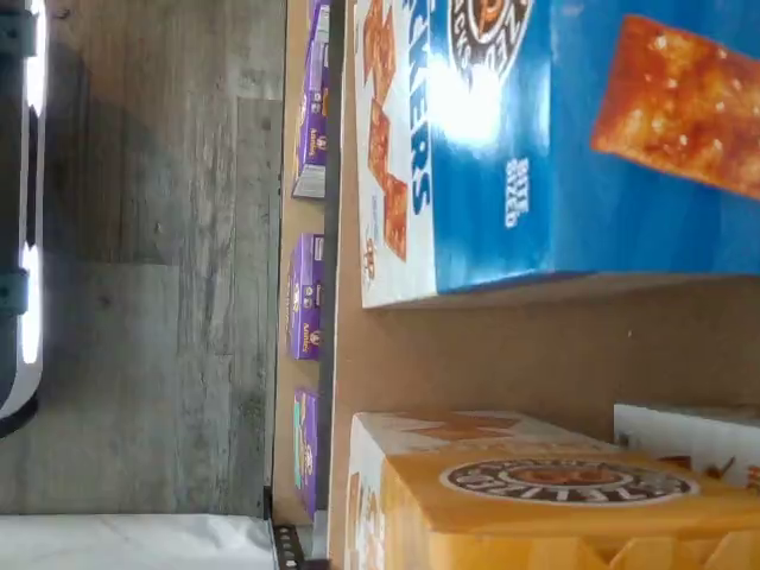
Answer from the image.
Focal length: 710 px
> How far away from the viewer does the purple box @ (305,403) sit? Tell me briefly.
Estimated at 845 mm.
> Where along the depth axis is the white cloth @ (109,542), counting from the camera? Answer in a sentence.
Its depth is about 922 mm.
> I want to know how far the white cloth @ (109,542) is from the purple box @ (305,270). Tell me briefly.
Around 456 mm, point to point.
